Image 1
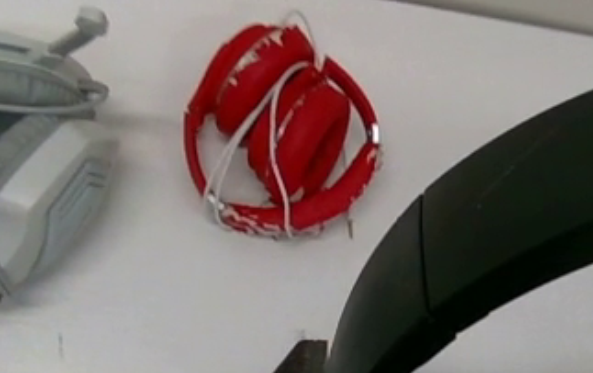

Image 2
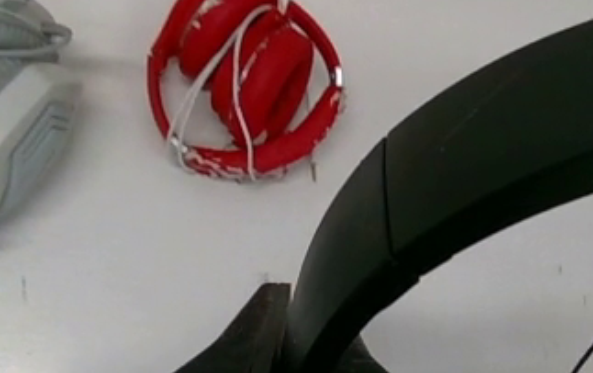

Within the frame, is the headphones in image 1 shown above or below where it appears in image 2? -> below
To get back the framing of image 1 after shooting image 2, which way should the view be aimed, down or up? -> up
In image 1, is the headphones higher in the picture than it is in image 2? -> no
